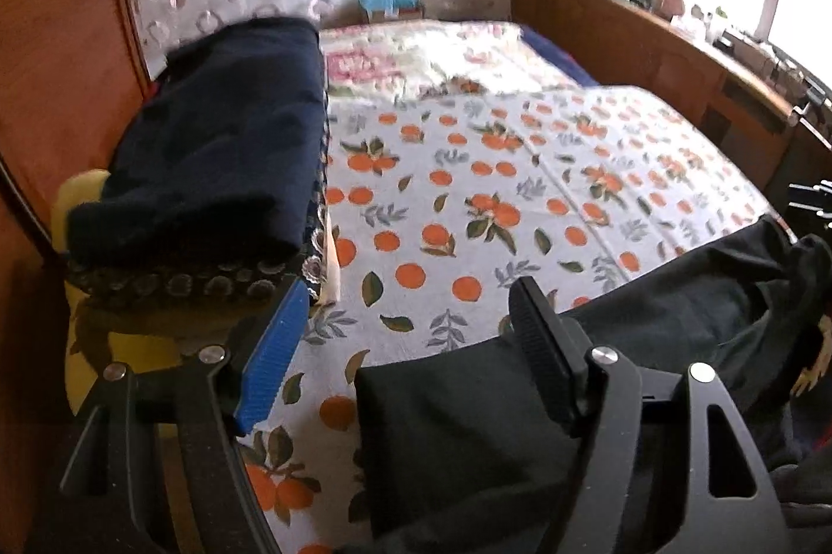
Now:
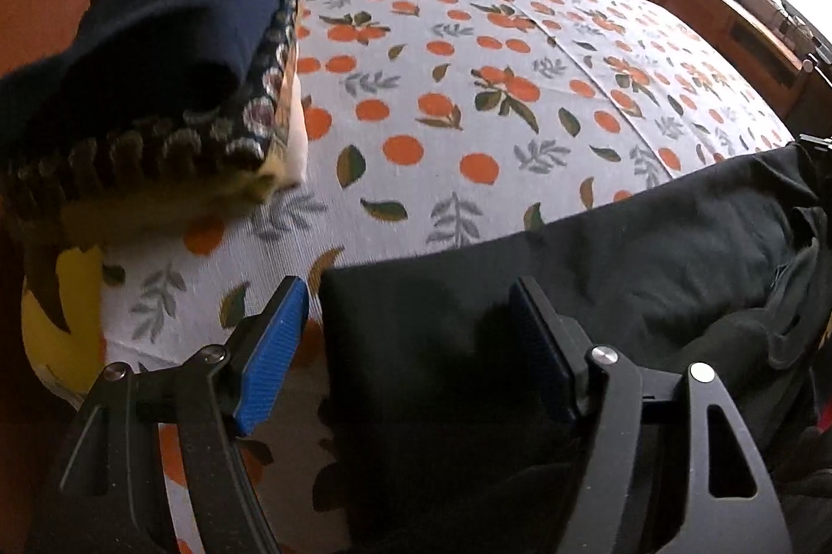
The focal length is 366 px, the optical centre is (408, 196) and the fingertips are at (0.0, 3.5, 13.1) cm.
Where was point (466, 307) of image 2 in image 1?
[458, 392]
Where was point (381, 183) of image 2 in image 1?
[394, 302]
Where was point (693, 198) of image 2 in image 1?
[643, 298]
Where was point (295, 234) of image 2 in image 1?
[335, 340]
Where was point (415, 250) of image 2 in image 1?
[419, 352]
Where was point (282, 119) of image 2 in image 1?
[324, 260]
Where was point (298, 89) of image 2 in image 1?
[330, 225]
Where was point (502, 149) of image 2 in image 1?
[486, 272]
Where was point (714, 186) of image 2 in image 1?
[668, 280]
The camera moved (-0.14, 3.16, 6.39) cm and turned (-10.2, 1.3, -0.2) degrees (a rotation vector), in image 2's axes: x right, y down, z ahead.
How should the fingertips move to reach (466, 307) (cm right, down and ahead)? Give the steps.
Same point in image 1: (458, 392)
Lens distortion: too large to triangulate
Depth by eye ≈ 12.1 cm
Right of the camera ≈ 2.0 cm
Down from the camera ≈ 3.8 cm
From the fingertips = (right, down, depth) - fingertips = (2.0, 3.8, 12.1) - (0.0, 3.5, 13.1) = (2.0, 0.3, -1.0) cm
Between the fingers? maybe
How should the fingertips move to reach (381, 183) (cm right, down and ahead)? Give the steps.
Same point in image 1: (394, 302)
Lens distortion: too large to triangulate
Depth by eye ≈ 16.3 cm
Right of the camera = (x - centre x) * depth / focal length = (381 - 408) * 16.3 / 366 = -1.2 cm
Down from the camera = (y - centre y) * depth / focal length = (183 - 196) * 16.3 / 366 = -0.6 cm
From the fingertips = (right, down, depth) - fingertips = (-1.2, -0.6, 16.3) - (0.0, 3.5, 13.1) = (-1.2, -4.1, 3.2) cm
Between the fingers? no
